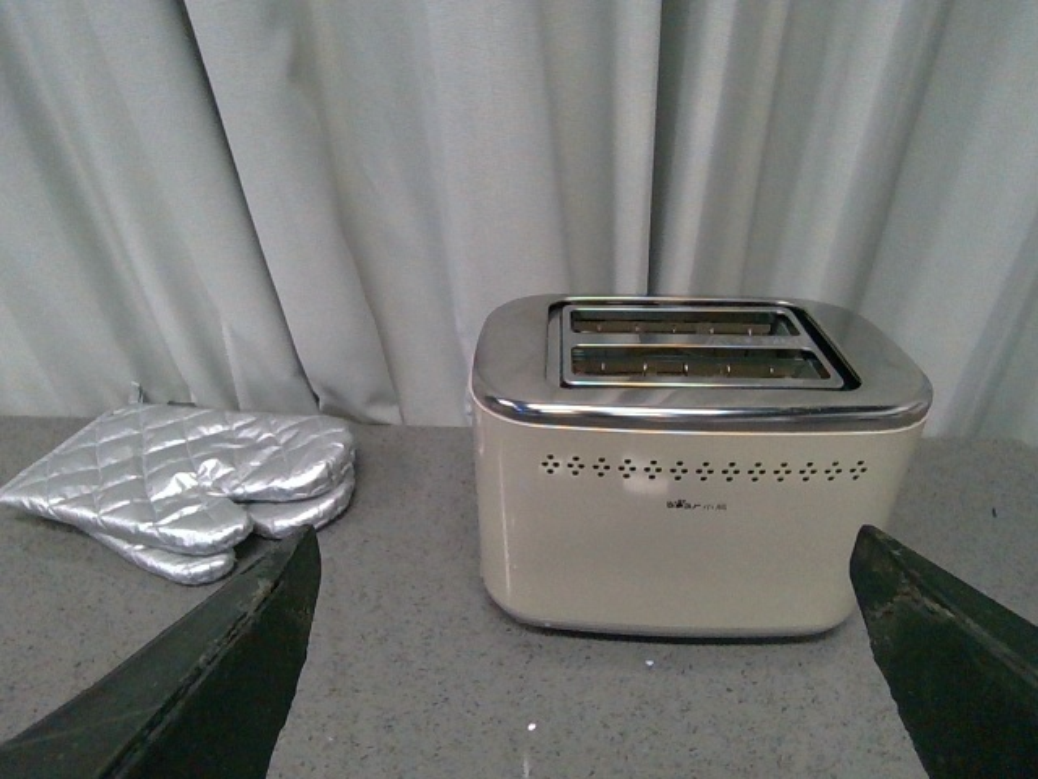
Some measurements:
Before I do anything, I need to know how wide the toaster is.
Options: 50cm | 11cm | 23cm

23cm

